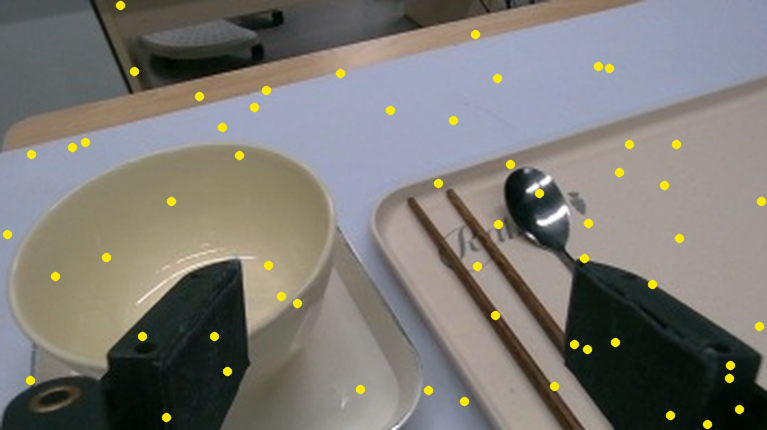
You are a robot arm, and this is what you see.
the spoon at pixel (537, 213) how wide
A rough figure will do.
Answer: 3 centimeters
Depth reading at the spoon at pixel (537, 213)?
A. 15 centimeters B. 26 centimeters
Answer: B
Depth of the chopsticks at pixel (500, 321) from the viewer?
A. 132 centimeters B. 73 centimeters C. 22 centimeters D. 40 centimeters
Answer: C
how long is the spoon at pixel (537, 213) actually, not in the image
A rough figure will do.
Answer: 5 centimeters
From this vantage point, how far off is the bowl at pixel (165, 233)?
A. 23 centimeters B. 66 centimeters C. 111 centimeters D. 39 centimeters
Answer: A
